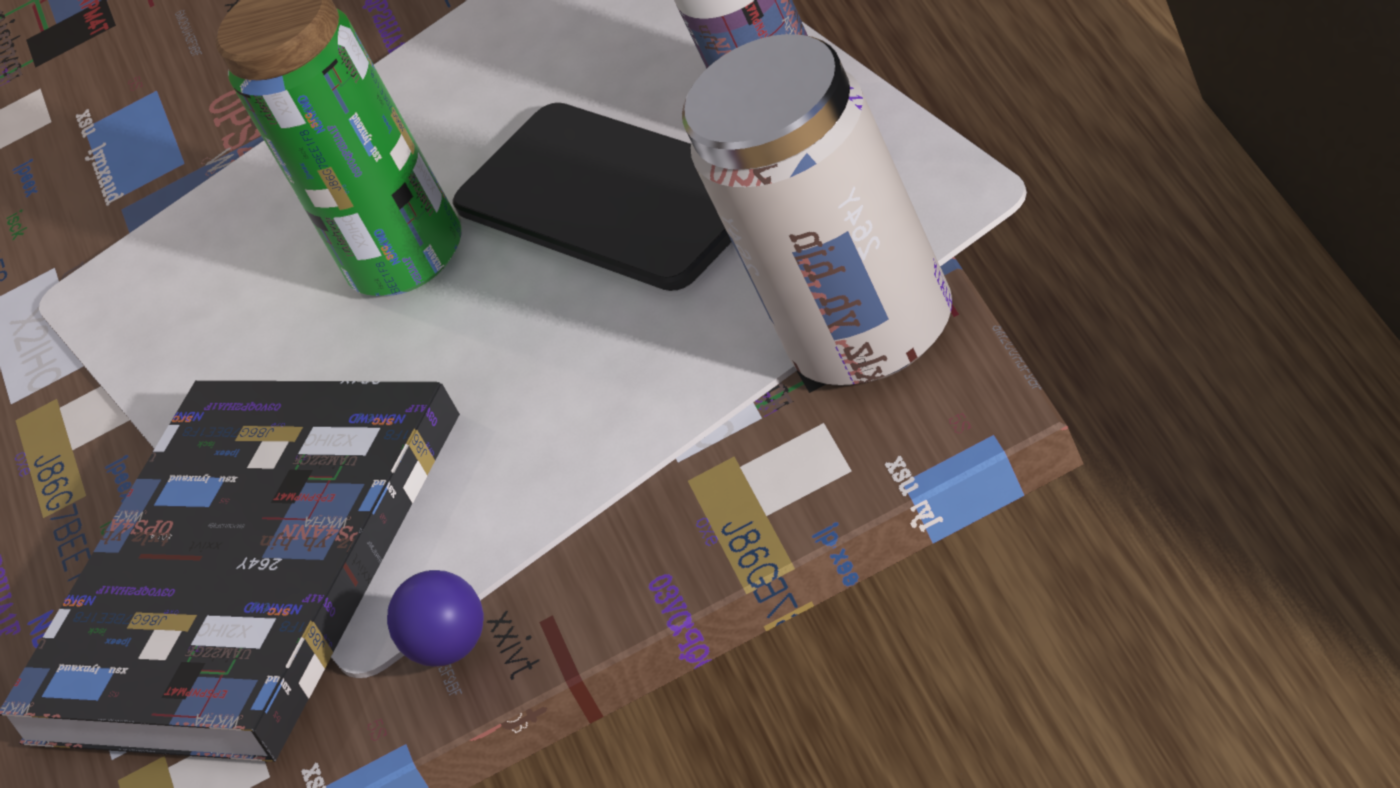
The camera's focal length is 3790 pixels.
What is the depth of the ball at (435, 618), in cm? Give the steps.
Physical size ≈ 3.9 cm
Edge pixels: (435, 570), (435, 665)
Size in pixels = 665 − 570 = 95 px
Distance = focal length × physical size / size in pixels = 3790 × 3.9 / 95 = 155.6 cm
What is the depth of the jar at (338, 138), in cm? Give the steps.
Physical size ≈ 5.9 cm
Edge pixels: (282, 170), (396, 107)
Size in pixels = √((396 − 282)² + (170 − 107)²) = 130 px
Distance = focal length × physical size / size in pixels = 3790 × 5.9 / 130 = 172.0 cm
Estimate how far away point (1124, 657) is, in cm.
243.9
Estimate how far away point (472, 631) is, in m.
1.55
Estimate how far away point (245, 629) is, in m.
1.60
